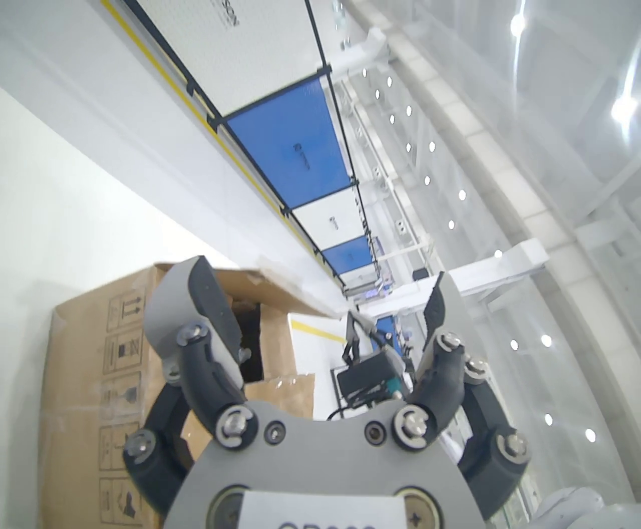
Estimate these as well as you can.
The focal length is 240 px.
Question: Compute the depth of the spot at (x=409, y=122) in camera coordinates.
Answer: 671.9 centimetres

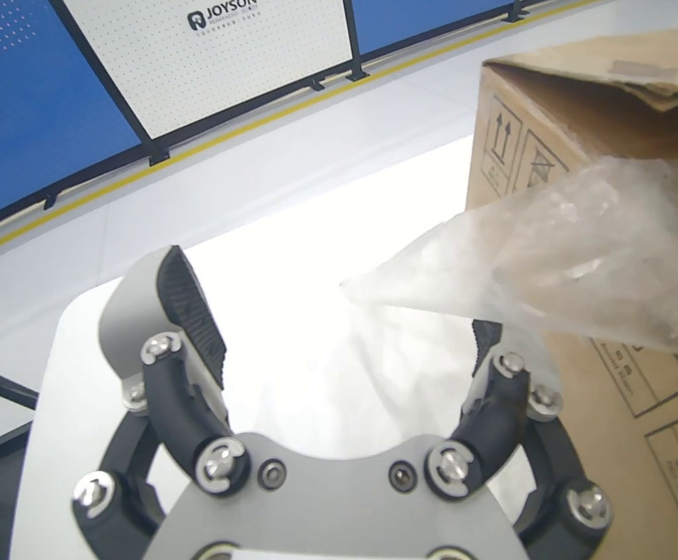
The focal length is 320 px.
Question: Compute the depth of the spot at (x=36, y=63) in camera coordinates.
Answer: 134.1 centimetres

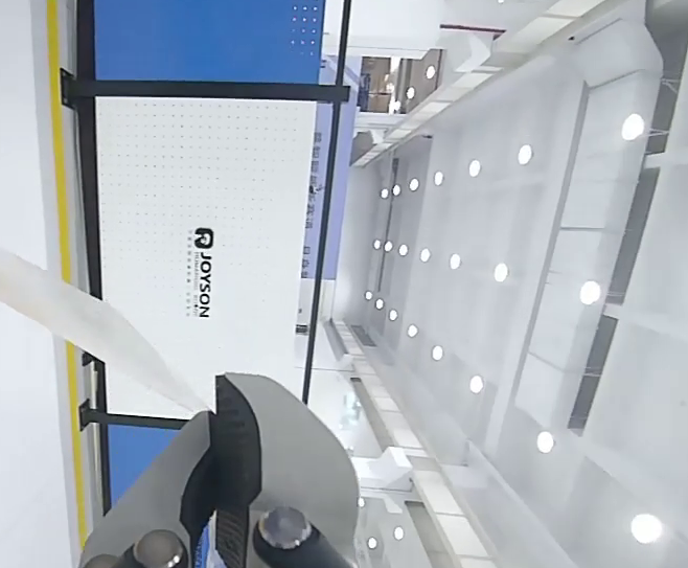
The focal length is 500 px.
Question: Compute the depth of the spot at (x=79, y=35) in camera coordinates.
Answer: 211.2 centimetres

